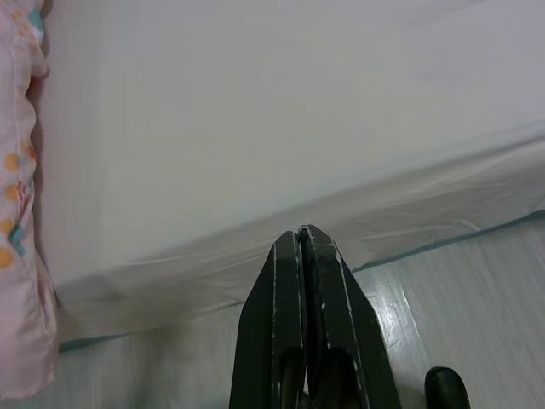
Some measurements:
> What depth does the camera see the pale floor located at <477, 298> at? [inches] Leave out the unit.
27.0
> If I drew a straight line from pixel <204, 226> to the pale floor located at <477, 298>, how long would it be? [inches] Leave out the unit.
24.0
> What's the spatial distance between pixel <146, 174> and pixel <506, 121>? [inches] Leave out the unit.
13.9
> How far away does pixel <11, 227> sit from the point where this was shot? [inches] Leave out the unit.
11.1
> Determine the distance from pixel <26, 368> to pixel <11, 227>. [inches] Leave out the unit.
4.4
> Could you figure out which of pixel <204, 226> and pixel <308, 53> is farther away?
pixel <308, 53>
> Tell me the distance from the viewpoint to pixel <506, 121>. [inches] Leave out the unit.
13.4
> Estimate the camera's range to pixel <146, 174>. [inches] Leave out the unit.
13.1
